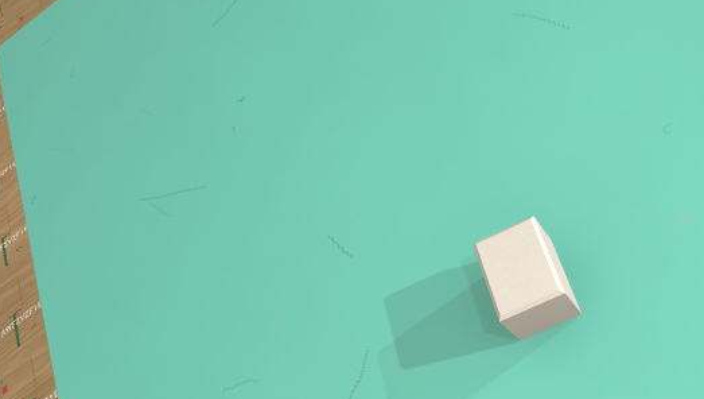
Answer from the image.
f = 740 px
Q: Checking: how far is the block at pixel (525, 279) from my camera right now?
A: Maybe 18.5 cm.
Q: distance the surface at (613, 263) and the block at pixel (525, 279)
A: About 2.9 cm, straight-line.
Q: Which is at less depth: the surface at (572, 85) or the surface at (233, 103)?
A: The closer one is the surface at (572, 85).
